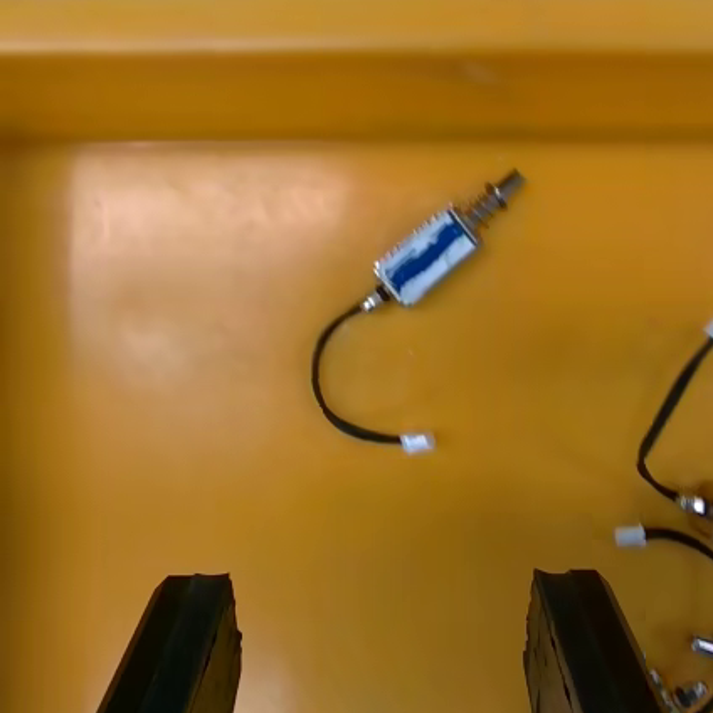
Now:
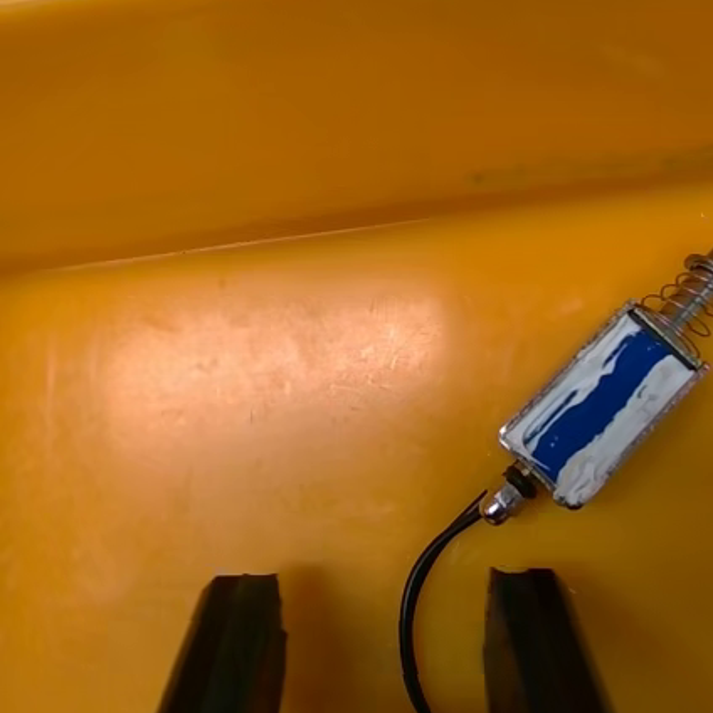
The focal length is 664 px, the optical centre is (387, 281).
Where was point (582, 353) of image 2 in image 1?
[420, 230]
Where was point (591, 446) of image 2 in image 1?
[418, 276]
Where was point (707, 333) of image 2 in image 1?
[487, 226]
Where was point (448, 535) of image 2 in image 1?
[339, 317]
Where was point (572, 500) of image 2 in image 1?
[406, 302]
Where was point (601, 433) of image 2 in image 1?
[424, 270]
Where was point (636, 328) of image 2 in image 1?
[450, 220]
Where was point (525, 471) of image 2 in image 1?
[384, 287]
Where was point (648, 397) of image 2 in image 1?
[450, 255]
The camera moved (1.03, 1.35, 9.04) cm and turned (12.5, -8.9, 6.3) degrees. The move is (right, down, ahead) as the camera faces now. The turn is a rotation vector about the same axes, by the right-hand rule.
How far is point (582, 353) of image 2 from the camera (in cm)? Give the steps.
In image 1: (420, 230)
Lens distortion: small
With the camera's turn undone = (420, 230) rotated by (-12.5, 8.9, -6.3) degrees = (528, 367)
Shift in x = 528 - 582 = -54 px
Pixels from centre = 528 - 387 = 141 px
Depth = (focal length * move right - pixels from centre * move ahead) / shift = (664 * 1.03 - 141 * 9.04) / (-54) = (683.92 - 1274.64) / (-54) = -590.72 / (-54) = 10.9 cm
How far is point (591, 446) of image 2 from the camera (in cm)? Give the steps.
In image 1: (418, 276)
Lens distortion: small
With the camera's turn undone = (418, 276) rotated by (-12.5, 8.9, -6.3) degrees = (532, 415)
Shift in x = 532 - 591 = -59 px
Pixels from centre = 532 - 387 = 145 px
Depth = (focal length * move right - pixels from centre * move ahead) / shift = (664 * 1.03 - 145 * 9.04) / (-59) = (683.92 - 1310.8) / (-59) = -626.88 / (-59) = 10.6 cm
